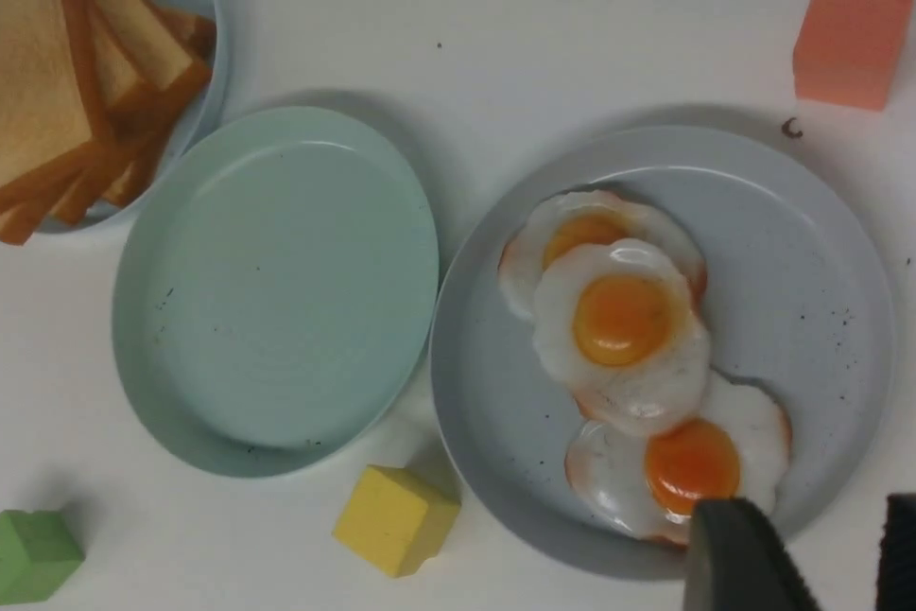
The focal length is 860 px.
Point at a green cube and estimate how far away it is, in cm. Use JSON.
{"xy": [22, 556], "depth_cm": 42.7}
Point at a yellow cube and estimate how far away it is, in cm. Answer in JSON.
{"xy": [395, 517], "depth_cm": 35.6}
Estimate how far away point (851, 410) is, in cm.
32.9
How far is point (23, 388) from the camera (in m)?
0.495
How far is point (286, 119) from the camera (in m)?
0.440
